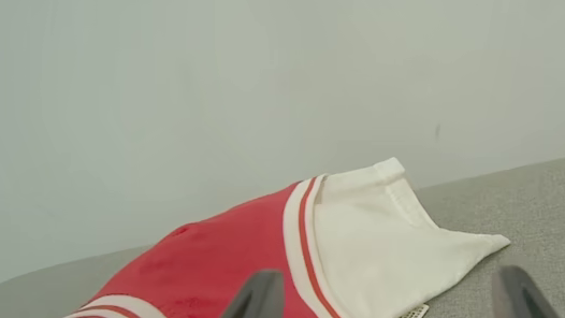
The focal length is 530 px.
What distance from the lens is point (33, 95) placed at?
765 mm

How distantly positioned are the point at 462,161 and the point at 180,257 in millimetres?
391

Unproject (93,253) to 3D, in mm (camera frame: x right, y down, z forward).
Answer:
(-264, 138, 820)

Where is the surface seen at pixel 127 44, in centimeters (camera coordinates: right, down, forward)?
(-17.0, -12.5, 69.7)

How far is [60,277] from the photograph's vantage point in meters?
0.530

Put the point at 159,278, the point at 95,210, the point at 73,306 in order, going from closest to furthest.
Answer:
1. the point at 159,278
2. the point at 73,306
3. the point at 95,210

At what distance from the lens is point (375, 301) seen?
263 mm

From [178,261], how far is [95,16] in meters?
0.475

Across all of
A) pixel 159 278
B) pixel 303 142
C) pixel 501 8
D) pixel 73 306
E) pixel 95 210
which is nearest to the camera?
pixel 159 278

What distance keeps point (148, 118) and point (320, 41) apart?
0.792 feet

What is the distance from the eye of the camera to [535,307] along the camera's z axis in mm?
86

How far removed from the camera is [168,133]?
71.7cm

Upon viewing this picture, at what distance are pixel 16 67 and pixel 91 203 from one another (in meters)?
0.183

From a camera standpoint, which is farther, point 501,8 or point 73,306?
point 501,8

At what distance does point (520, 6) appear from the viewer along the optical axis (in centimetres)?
52.4

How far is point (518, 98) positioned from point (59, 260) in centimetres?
68.0

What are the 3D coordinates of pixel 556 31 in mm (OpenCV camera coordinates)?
(272, -131, 516)

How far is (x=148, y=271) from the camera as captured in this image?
0.993ft

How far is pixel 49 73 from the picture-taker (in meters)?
0.747

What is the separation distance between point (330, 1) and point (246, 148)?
0.199m

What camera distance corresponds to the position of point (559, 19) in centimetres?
51.3

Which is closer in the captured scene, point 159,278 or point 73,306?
point 159,278

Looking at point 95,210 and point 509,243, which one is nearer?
point 509,243
